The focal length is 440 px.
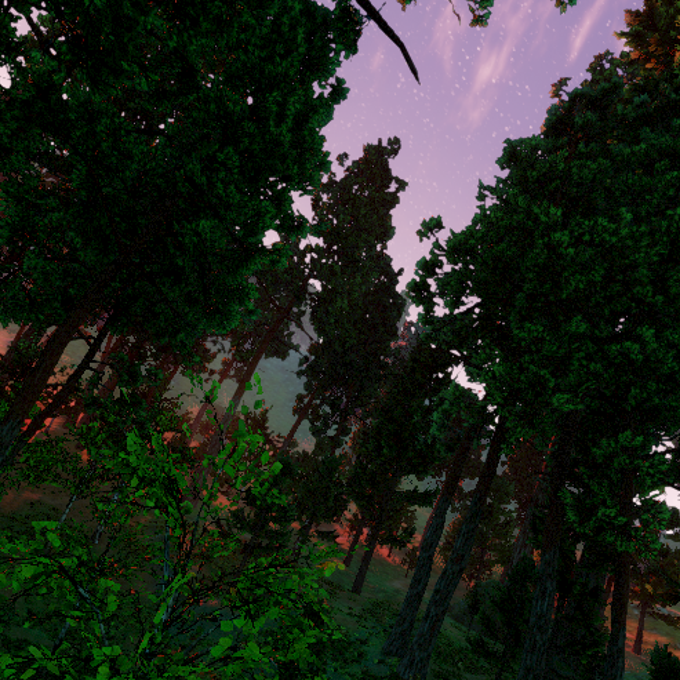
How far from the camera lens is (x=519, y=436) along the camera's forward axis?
17407mm

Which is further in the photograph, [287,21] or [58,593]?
[287,21]

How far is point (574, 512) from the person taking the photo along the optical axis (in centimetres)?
1481

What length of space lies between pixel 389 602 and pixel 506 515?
20717mm

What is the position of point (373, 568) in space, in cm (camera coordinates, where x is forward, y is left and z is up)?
(4724, -359, -2513)

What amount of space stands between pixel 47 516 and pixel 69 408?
19267 millimetres

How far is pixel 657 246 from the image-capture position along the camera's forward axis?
55.7 feet

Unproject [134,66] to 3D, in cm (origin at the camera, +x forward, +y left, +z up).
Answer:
(958, 436, 576)

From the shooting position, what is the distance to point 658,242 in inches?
675

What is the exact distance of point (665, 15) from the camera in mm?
38020

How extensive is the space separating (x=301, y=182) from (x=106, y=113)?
20.1ft

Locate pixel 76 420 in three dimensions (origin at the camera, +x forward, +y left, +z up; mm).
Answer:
(48153, 29131, -8933)

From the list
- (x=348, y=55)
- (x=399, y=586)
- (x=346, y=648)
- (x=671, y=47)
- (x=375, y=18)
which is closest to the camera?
(x=375, y=18)

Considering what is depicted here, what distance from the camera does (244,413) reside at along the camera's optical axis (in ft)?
20.9

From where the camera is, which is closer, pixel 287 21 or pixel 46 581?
pixel 46 581

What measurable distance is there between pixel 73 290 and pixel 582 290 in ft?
65.7

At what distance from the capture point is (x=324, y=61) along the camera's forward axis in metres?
17.3

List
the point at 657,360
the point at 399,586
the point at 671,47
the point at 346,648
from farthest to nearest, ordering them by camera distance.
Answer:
the point at 399,586
the point at 671,47
the point at 346,648
the point at 657,360

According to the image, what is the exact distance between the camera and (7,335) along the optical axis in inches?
3119

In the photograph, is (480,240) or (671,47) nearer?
(480,240)

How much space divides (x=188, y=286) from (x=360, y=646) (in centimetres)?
1952

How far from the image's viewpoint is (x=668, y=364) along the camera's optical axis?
14.3m

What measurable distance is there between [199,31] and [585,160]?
18484 millimetres
